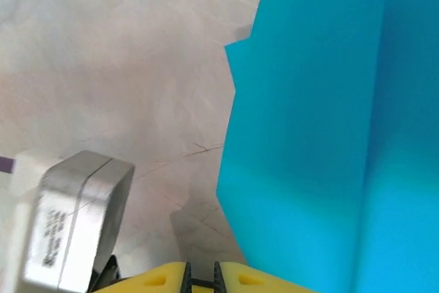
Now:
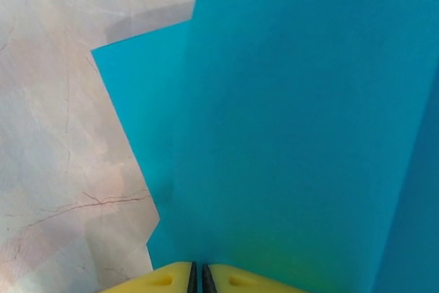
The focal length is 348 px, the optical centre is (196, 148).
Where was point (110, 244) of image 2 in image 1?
[207, 182]
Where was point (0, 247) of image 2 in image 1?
hidden
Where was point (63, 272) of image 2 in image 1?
[161, 212]
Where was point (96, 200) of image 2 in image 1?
[203, 148]
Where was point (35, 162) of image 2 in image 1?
[160, 124]
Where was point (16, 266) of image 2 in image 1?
hidden
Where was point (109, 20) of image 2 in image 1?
[237, 28]
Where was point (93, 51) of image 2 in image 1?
[223, 46]
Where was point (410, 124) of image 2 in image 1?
[408, 82]
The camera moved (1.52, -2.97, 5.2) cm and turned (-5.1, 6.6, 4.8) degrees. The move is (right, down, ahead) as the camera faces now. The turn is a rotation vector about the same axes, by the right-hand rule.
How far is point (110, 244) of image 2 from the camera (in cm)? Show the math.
In image 1: (207, 182)
Lens distortion: small
Corrected for the turn = (207, 182) rotated by (5.1, -6.6, -4.8) degrees = (168, 152)
Parallax in y = 152 - 244 = -92 px
Pixels from centre = 152 - 148 = 4 px
Depth = (focal length * move down - pixels from centre * move ahead) / parallax = (348 * (-2.97) - 4 * 5.2) / (-92) = (-1033.56 - 20.8) / (-92) = -1054.36 / (-92) = 11.5 cm
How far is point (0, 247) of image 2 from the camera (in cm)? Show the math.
In image 1: hidden, so can't triangulate
Depth ~ 17.0 cm
